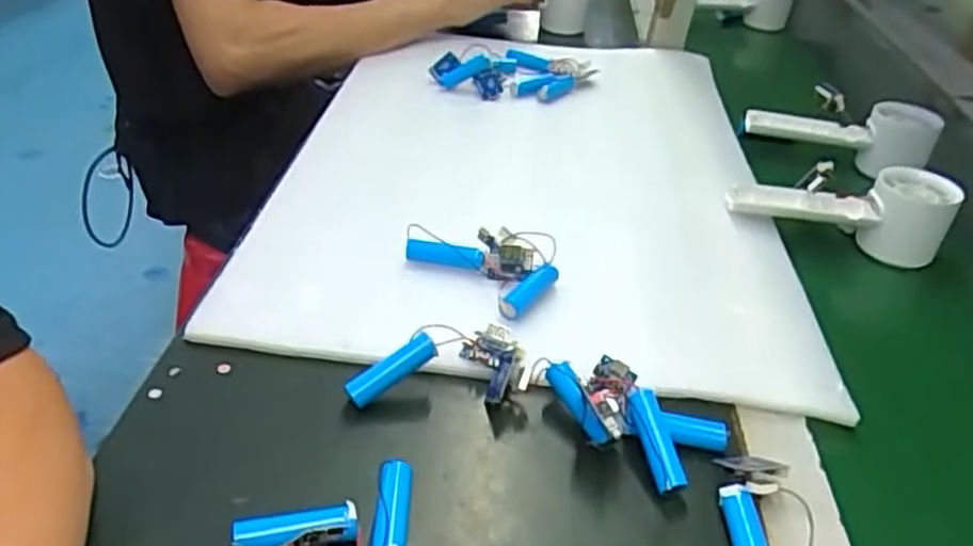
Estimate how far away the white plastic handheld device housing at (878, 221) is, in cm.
59.1
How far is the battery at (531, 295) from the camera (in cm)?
47.9
